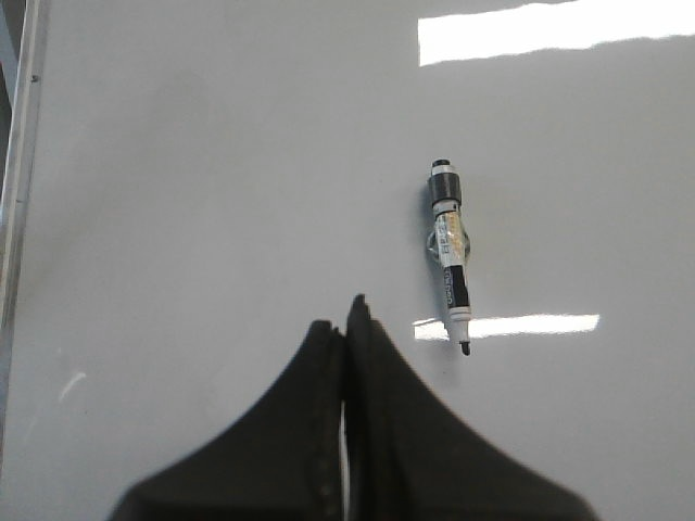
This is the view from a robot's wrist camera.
### Find the distance between point <595, 233> and the camera.
Its depth is about 0.381 meters.

### Point <520, 139> and the whiteboard located at <216, 163>: distance?
approx 0.233 meters

### What's the z-distance of the whiteboard located at <216, 163> from the camera?
The whiteboard located at <216, 163> sits about 0.412 meters away.

### I need to know: is point <160, 22> nearer the camera than point <647, 272> is? (yes/no)
no

### How far would I have to move to get from point <480, 144> to point <160, 22> in a straight line?
I get 0.283 meters.

### Give me the depth of point <520, 139>.
Somewhere near 0.403 meters.

